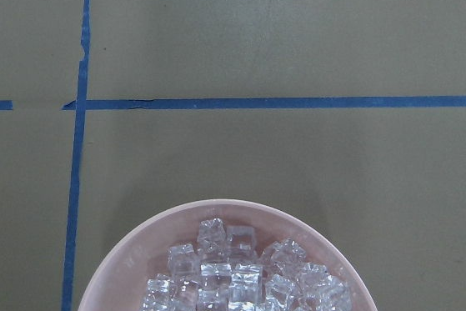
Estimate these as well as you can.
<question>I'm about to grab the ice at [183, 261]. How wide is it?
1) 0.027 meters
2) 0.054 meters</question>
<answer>1) 0.027 meters</answer>
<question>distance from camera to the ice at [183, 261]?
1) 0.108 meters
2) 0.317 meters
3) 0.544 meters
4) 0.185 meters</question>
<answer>2) 0.317 meters</answer>
